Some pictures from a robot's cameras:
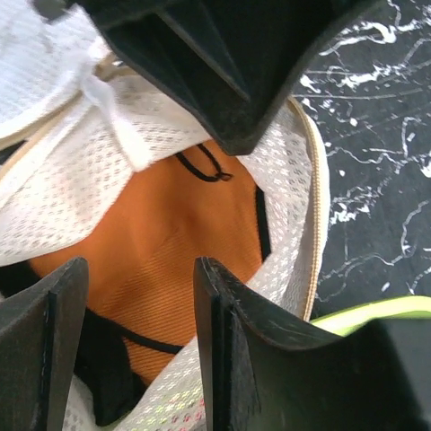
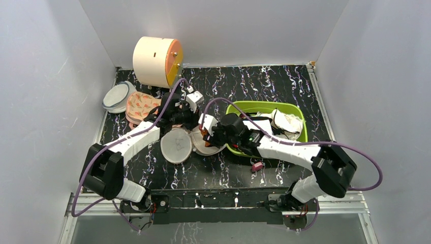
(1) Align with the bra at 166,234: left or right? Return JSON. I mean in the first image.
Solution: {"estimate": "right"}
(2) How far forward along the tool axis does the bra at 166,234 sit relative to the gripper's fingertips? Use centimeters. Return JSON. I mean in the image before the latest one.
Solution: {"estimate_cm": 4.6}
